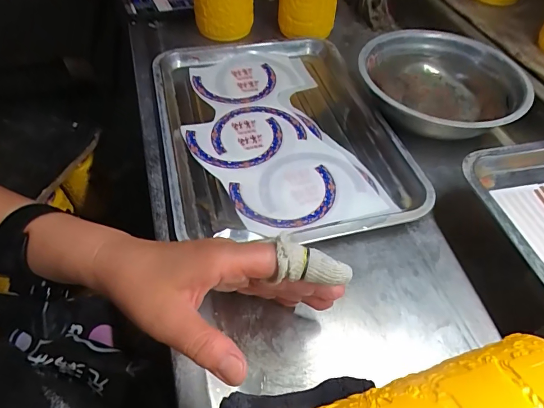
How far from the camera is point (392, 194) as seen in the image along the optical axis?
41.7 cm

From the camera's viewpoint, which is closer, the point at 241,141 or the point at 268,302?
the point at 268,302

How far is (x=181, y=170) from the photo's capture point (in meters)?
0.416

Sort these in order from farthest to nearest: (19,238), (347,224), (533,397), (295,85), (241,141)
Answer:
(295,85) → (241,141) → (347,224) → (19,238) → (533,397)

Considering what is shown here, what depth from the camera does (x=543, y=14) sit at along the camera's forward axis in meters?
0.601

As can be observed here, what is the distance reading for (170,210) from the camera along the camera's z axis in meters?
0.376

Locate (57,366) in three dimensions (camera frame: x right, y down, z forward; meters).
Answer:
(-0.213, 0.162, 0.392)

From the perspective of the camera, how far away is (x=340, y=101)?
0.513 meters

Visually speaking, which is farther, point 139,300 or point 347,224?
point 347,224

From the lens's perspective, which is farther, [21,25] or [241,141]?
[21,25]

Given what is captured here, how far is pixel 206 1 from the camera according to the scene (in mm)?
517

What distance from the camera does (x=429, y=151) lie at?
1.525ft

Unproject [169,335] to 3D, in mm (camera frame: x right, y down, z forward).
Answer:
(-60, 77, 231)

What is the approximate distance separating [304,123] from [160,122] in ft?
0.552

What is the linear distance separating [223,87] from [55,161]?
37.0cm

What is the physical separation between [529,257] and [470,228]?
11.3cm

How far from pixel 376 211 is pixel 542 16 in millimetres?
489

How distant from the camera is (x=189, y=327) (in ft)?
0.754

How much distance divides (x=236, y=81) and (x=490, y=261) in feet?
1.224

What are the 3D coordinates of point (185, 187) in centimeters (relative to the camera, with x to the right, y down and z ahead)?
(-8.9, -1.7, 40.5)

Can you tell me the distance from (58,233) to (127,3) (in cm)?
45.0

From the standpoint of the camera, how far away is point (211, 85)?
514 millimetres

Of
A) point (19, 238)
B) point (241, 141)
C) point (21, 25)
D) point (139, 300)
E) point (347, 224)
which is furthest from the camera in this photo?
point (21, 25)
